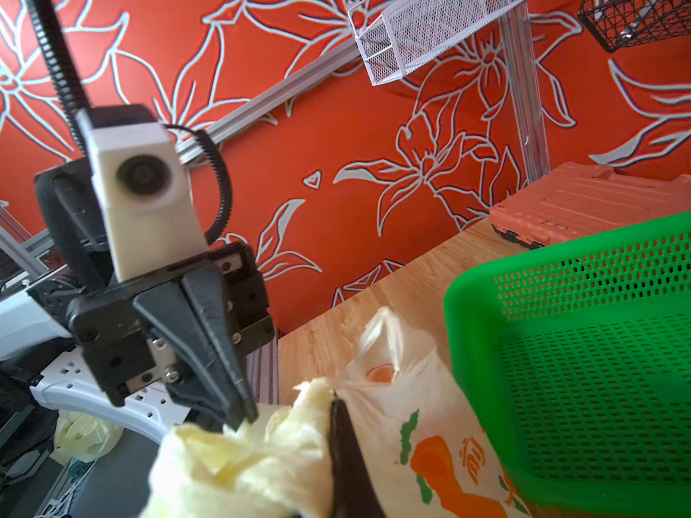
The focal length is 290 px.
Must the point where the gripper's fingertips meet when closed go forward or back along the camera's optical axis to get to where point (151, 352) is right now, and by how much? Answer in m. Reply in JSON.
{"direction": "forward", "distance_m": 0.051}

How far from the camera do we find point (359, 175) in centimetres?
64.1

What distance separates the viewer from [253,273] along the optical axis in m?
0.182

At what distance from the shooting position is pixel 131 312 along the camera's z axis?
0.462 feet

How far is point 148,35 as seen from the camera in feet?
1.523

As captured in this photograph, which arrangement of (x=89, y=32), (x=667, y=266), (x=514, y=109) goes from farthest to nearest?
(x=514, y=109), (x=89, y=32), (x=667, y=266)

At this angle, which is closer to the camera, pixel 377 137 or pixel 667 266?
pixel 667 266

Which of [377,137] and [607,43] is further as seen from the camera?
[377,137]

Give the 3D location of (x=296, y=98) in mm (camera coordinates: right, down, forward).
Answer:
(-97, -292, 552)

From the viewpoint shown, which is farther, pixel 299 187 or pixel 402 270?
pixel 402 270

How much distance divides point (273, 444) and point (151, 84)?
2.047 ft

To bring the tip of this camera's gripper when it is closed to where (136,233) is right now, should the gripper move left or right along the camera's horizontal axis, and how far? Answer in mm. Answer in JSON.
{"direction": "left", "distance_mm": 101}

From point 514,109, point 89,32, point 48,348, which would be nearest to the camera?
point 48,348

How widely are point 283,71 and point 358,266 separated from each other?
423 mm

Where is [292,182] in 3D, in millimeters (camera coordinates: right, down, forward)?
(-116, -153, 610)

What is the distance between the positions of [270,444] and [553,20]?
751mm

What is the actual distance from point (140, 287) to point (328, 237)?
0.545m

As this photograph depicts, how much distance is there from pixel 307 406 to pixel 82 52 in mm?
669

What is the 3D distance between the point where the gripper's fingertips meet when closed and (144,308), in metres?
0.099

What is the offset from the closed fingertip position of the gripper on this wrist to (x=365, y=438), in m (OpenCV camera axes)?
(0.011, 0.009, 0.005)

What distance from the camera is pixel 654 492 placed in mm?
202

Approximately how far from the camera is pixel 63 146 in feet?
1.612

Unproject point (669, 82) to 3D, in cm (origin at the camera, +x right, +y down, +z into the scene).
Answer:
(46.7, -23.8, 44.0)

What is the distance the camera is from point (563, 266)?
38.9 centimetres

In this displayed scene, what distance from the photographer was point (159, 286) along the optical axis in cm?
13.9

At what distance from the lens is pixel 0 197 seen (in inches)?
19.54

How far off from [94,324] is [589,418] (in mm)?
436
